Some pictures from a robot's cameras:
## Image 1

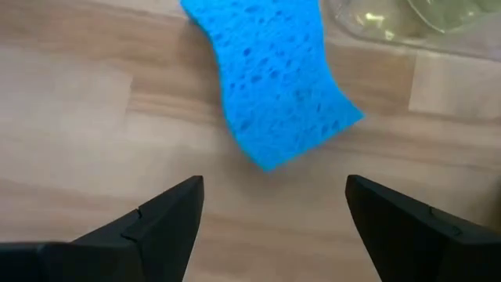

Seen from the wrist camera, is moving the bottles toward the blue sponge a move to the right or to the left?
Left
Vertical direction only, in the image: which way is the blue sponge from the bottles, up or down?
Down
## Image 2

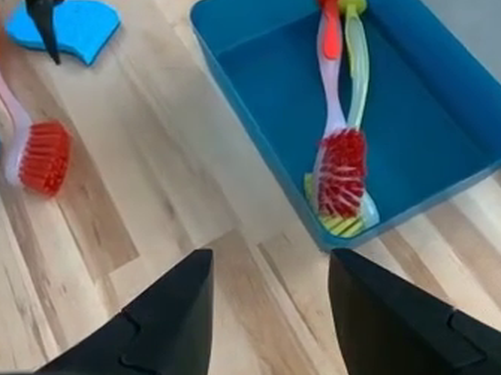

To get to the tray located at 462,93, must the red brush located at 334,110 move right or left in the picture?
Right
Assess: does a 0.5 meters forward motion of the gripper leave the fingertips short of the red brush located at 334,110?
No
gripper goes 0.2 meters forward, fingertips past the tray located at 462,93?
No
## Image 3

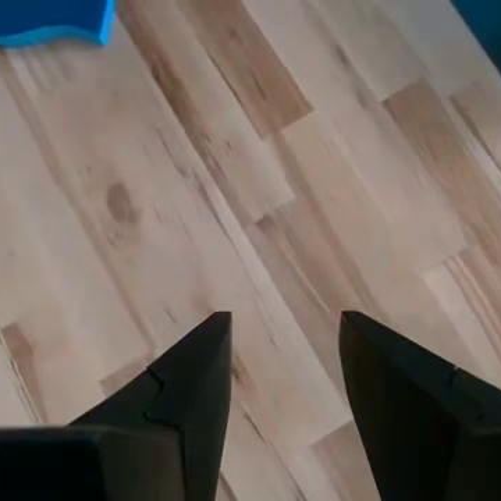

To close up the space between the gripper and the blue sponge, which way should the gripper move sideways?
Left
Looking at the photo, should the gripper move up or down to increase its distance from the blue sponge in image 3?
Down
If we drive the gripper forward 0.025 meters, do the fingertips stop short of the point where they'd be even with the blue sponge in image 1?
Yes
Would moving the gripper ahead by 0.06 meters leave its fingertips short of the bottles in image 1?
Yes
